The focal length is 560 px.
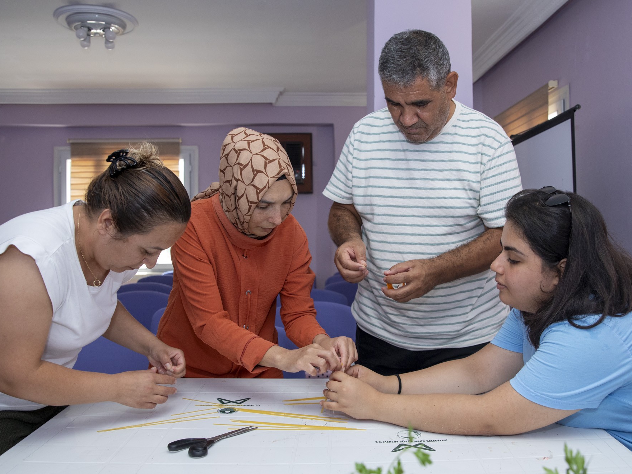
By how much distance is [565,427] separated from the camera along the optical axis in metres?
1.30

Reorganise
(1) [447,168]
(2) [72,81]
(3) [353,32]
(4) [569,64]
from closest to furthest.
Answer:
(1) [447,168] < (4) [569,64] < (3) [353,32] < (2) [72,81]

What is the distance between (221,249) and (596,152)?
288 cm

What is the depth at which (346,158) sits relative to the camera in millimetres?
2091

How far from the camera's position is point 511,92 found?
519 centimetres

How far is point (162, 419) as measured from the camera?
1.42 meters

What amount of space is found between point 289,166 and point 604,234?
35.9 inches

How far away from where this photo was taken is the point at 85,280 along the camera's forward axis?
54.1 inches

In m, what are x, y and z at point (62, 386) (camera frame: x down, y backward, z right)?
(0.33, -1.27, -0.56)

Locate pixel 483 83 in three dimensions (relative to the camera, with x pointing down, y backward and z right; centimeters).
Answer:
(-167, -606, 182)

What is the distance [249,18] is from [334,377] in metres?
3.97

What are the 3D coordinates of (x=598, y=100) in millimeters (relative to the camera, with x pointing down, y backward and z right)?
(-879, -3554, 1826)

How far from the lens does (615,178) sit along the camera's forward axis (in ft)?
11.0

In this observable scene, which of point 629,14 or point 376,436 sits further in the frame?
point 629,14

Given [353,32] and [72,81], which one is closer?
[353,32]

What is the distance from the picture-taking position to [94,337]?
1.49 metres

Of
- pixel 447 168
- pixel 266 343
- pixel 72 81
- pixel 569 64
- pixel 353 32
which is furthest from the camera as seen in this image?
pixel 72 81

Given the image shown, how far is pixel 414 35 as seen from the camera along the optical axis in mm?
1774

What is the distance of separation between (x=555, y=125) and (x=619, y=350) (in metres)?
2.89

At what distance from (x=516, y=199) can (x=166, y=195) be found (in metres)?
0.87

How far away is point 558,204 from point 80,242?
1139 mm

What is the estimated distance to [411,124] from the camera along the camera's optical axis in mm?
1825

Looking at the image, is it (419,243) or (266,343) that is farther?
(419,243)
